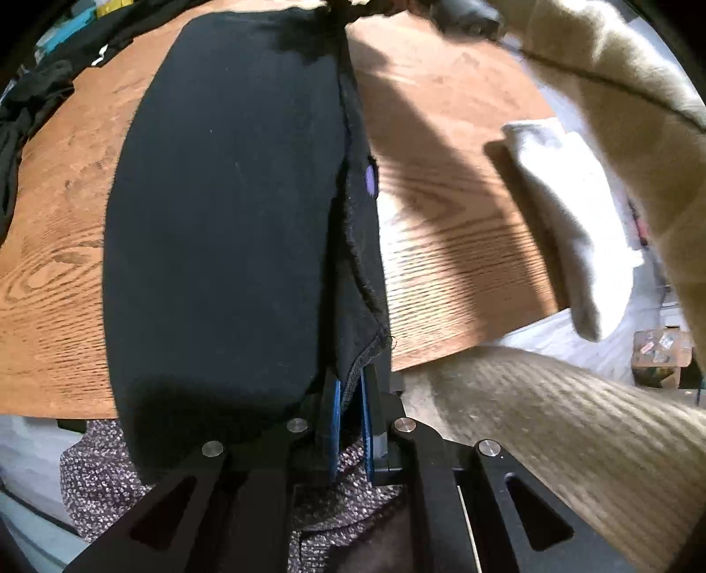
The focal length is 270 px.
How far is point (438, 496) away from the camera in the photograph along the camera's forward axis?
0.045 meters

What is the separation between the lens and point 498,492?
4.5 cm

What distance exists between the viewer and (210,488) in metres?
0.047

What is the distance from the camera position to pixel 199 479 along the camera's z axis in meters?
0.049

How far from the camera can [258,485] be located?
5.1 cm
